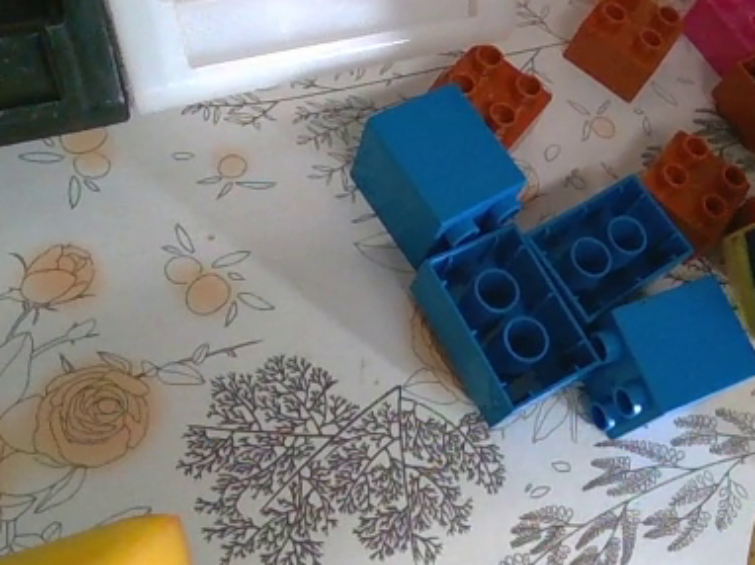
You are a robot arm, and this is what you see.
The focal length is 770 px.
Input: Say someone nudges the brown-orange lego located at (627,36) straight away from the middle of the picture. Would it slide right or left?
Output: right
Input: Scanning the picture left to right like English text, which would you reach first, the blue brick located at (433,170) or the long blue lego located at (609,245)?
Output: the blue brick
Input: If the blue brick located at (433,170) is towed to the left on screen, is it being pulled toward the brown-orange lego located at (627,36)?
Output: no
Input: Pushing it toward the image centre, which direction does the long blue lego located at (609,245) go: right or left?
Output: left
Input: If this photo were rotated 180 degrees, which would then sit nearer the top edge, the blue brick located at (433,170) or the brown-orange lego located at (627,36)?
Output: the blue brick
